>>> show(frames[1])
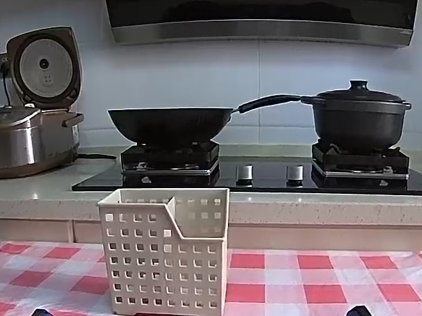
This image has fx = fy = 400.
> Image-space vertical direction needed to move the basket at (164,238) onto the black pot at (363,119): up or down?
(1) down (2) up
(2)
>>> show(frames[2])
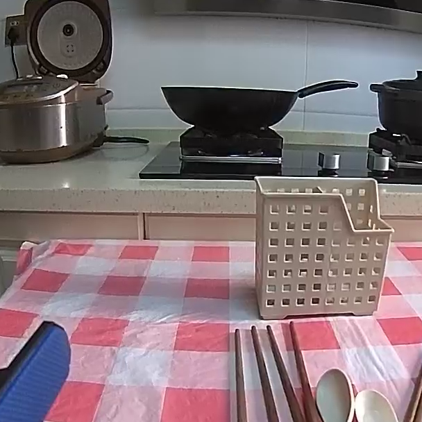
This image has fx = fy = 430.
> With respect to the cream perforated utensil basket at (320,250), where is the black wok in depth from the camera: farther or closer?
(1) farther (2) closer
(1)
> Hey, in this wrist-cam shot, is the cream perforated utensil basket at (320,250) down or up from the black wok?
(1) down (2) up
(1)
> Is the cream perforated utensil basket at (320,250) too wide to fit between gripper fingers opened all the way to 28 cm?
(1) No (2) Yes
(1)
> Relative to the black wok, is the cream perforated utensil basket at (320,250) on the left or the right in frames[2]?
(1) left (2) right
(2)
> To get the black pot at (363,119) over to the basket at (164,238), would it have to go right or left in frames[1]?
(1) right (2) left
(2)
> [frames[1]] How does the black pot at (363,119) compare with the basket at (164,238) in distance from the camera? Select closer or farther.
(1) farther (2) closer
(1)
